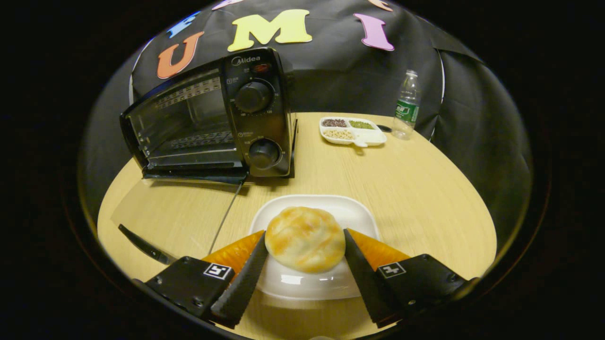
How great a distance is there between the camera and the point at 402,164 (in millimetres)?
263

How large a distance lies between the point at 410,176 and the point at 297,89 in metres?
0.494

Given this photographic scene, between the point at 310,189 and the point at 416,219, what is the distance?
0.557 feet

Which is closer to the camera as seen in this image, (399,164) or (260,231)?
(260,231)

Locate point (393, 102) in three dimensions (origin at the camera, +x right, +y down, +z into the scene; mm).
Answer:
(397, -354, 516)

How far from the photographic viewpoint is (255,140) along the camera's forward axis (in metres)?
0.170

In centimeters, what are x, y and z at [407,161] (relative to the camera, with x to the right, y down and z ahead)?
(22.5, -2.8, 27.1)

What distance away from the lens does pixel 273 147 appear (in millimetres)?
175

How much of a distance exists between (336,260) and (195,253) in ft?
0.548

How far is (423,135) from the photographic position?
24.70 inches

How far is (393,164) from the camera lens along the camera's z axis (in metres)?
0.264

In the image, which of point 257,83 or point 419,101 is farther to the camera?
point 419,101

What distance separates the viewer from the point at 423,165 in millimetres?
259

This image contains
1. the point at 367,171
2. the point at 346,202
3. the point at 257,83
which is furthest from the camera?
the point at 367,171

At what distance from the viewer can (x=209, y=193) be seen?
0.211 metres

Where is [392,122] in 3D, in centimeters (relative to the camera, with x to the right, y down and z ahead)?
(32.6, -21.1, 45.6)

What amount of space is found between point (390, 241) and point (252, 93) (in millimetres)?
240

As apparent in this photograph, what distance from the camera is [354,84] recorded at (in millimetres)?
473

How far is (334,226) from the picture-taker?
0.129m

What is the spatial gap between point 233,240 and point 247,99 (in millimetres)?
179

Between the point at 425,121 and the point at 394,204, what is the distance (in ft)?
2.413

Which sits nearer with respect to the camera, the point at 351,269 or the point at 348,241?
the point at 351,269

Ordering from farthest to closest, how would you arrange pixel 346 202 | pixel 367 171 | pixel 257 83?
pixel 367 171 > pixel 346 202 > pixel 257 83
